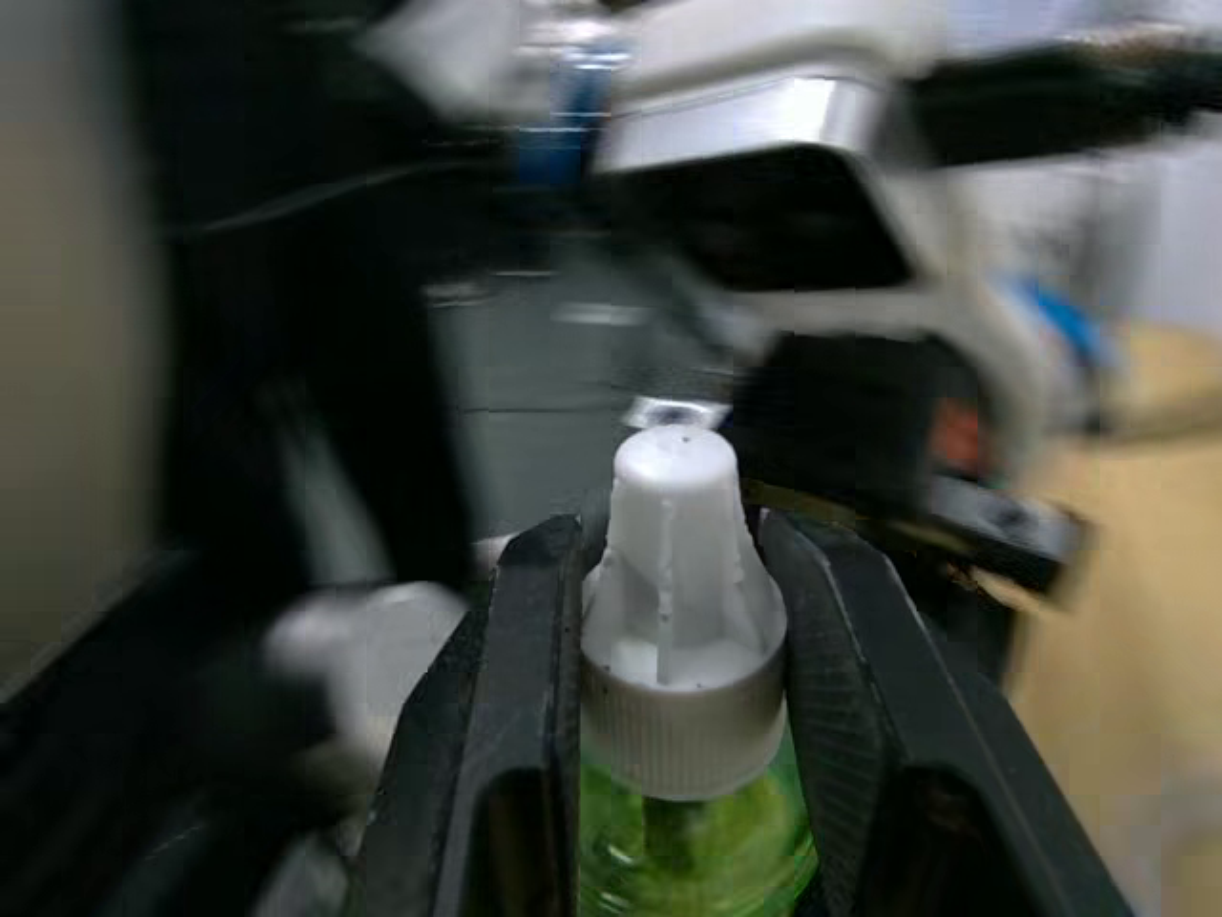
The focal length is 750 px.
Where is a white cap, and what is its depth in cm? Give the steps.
Position in the image: (684, 612)
Edge pixels: (684, 426), (684, 799)
Span in pixels = 799 - 426 = 373 px
Actual span ≈ 4.3 cm
Depth = focal length * actual span / span in pixels = 750 * 4.3 / 373 = 8.6 cm
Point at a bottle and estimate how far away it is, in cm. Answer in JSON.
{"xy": [694, 812], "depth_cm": 9.1}
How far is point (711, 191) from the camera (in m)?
0.101
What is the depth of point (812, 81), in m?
0.089
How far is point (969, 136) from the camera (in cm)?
9.6
